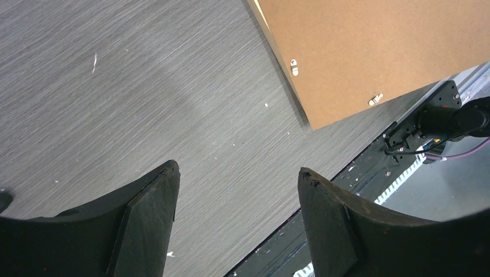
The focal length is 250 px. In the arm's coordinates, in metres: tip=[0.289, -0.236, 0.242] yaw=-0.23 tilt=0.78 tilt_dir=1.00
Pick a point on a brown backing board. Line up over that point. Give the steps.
Brown backing board: pixel (371, 48)
Going straight down, the gripper lands at: (192, 129)
Error right in the picture ~ 0.253 m
Error up in the picture ~ 0.118 m
Picture right, in the arm's axes = (cos(yaw), sin(yaw)) = (cos(-0.23), sin(-0.23)) = (0.974, -0.228)
Picture up, in the arm's axes = (-sin(yaw), cos(yaw)) = (0.228, 0.974)
Move = error right * picture right + error up * picture up = 0.253 * (0.974, -0.228) + 0.118 * (0.228, 0.974) = (0.273, 0.057) m
Target = tip + move = (0.289, -0.236) + (0.273, 0.057) = (0.562, -0.179) m
Length of the move = sqrt(0.273**2 + 0.057**2) = 0.279 m
Lined up before the move (within 0.02 m)? 0.279 >= 0.02, so no
